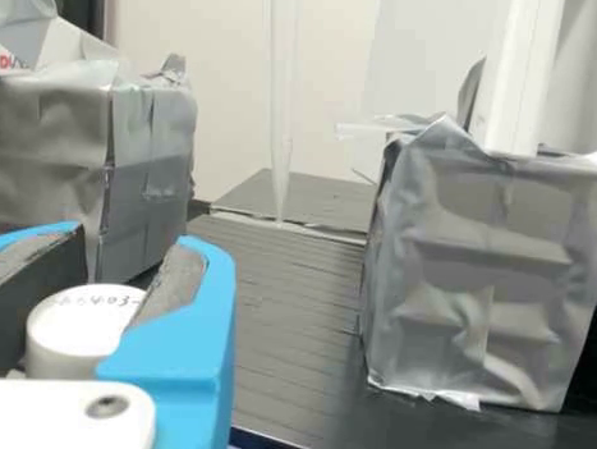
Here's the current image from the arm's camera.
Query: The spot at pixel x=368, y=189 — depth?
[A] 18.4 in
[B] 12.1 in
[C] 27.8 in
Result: [C] 27.8 in
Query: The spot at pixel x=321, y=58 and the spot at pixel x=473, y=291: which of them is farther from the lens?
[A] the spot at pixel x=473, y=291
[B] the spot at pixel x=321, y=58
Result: [B] the spot at pixel x=321, y=58
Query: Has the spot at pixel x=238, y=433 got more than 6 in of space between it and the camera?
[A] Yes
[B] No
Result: [A] Yes
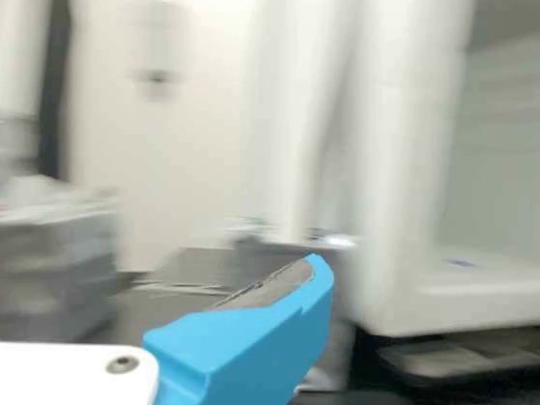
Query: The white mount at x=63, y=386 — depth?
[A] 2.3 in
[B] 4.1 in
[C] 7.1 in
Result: [A] 2.3 in
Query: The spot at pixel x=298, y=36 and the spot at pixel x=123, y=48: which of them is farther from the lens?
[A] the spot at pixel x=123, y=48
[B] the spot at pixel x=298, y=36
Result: [A] the spot at pixel x=123, y=48
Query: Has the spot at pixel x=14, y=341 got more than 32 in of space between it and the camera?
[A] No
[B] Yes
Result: [A] No
